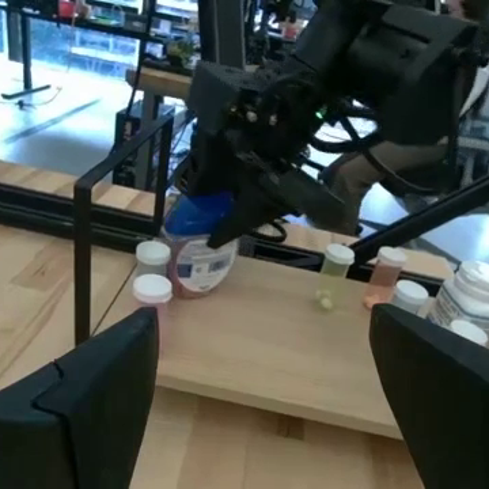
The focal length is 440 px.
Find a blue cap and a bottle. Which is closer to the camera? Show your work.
Blue cap: pixel (197, 212), depth: about 36.3 cm
Bottle: pixel (390, 256), depth: about 41.4 cm
Compare the depths: 36.3 < 41.4
Closer: blue cap
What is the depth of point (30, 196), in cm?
57.9
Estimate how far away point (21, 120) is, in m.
3.44
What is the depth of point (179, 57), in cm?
180.3
